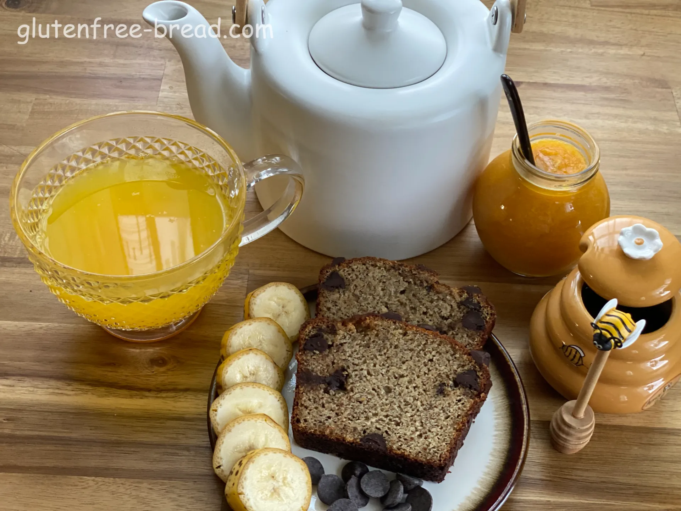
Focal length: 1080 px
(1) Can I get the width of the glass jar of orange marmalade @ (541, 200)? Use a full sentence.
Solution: The physical width of the glass jar of orange marmalade @ (541, 200) comes out to 0.086 m.
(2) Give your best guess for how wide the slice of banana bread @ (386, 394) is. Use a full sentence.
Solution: The true width of the slice of banana bread @ (386, 394) is 0.093 m.
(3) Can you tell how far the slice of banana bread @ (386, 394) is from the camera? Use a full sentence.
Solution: The estimated depth of the slice of banana bread @ (386, 394) from the camera is 0.549 m.
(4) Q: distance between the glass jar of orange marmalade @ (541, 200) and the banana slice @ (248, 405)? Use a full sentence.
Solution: Going straight from the glass jar of orange marmalade @ (541, 200) to the banana slice @ (248, 405) covers 0.190 m.
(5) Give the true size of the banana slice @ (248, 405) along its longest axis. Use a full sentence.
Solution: Based on the photo, the length of the banana slice @ (248, 405) is estimated at 0.037 m.
